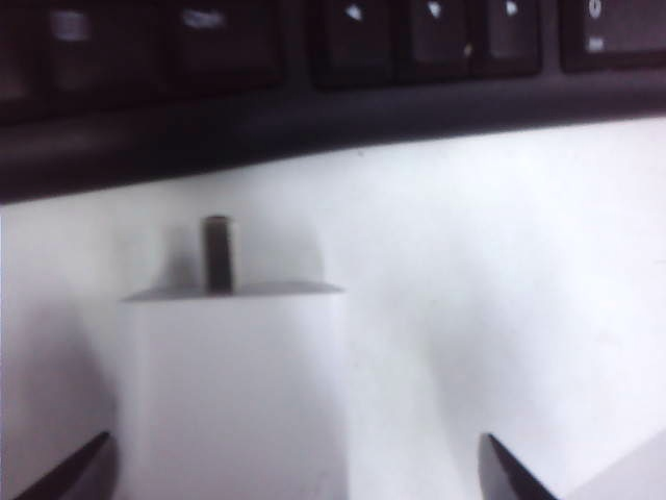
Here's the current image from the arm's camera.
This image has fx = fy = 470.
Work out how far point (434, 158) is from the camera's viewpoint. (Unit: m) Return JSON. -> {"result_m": 0.129}
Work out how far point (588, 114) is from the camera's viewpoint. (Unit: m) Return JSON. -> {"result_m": 0.120}
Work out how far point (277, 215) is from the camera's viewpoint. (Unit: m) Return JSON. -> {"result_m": 0.121}
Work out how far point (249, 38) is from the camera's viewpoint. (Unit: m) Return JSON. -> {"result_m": 0.097}
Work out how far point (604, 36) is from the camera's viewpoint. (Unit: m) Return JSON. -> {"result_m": 0.115}
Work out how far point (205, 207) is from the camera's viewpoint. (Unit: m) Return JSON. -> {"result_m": 0.117}
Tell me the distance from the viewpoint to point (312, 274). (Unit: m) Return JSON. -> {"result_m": 0.123}
